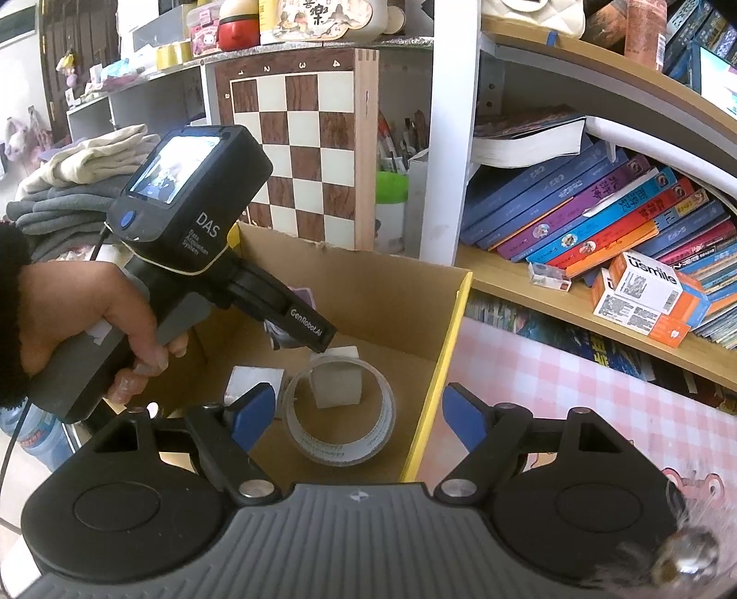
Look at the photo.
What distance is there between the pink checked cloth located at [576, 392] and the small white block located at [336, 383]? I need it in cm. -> 26.2 cm
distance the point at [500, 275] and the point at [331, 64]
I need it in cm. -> 31.1 cm
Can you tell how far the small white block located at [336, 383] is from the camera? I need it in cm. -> 28.4 cm
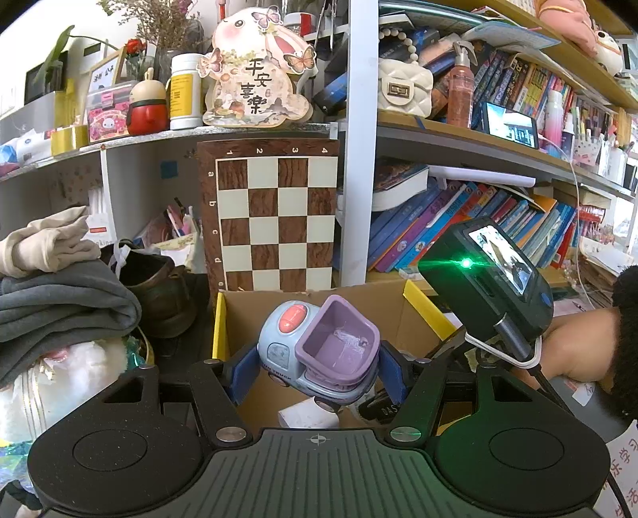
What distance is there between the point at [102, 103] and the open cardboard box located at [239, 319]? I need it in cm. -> 44.3 cm
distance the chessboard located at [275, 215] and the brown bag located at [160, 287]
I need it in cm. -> 16.2 cm
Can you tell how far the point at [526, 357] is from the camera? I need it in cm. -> 10.9 cm
